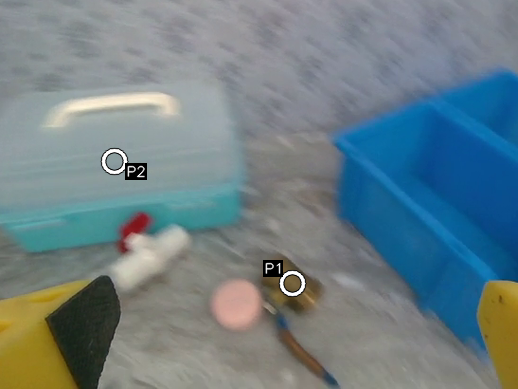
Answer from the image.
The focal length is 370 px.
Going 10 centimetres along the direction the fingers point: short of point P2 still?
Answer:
Yes.
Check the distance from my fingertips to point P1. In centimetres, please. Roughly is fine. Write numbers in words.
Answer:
Twenty-eight centimetres.
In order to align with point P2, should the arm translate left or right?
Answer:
Left.
